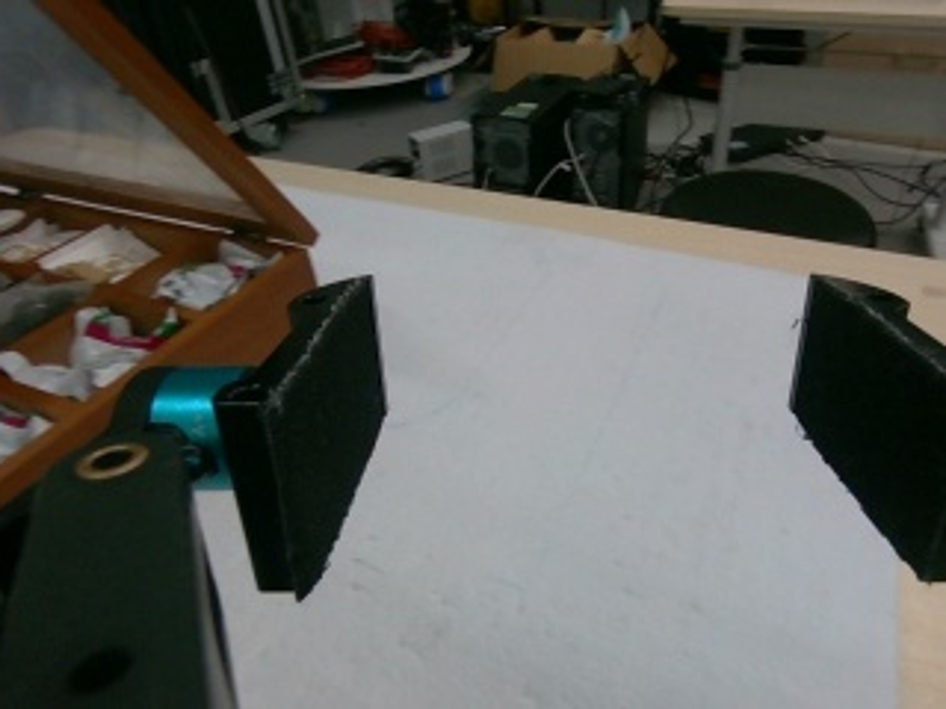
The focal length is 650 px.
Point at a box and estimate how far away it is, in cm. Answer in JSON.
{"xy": [545, 45], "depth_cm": 244.0}
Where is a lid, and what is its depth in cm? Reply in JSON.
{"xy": [51, 107], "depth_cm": 27.9}
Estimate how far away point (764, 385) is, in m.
0.313
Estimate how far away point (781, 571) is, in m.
0.233
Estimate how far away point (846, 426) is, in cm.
9.7
